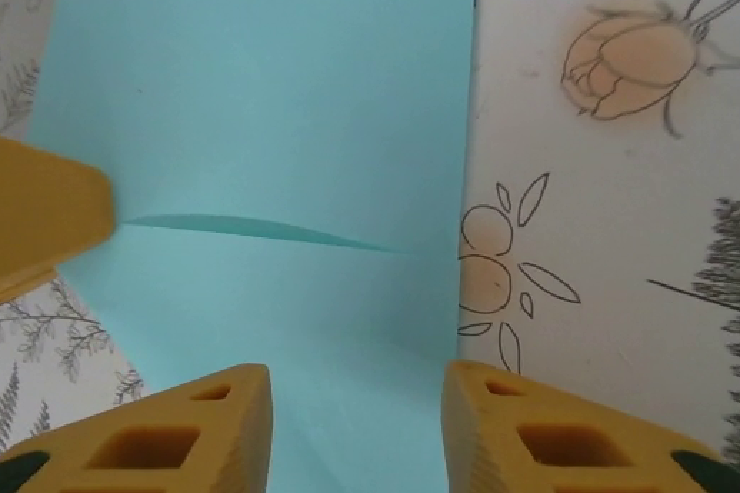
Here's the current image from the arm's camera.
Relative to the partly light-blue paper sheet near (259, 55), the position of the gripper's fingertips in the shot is lower.
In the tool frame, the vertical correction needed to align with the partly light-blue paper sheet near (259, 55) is 1.7 inches up.
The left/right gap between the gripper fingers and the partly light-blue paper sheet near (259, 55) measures 0.8 inches left.
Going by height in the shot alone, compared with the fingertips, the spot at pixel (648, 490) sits lower.
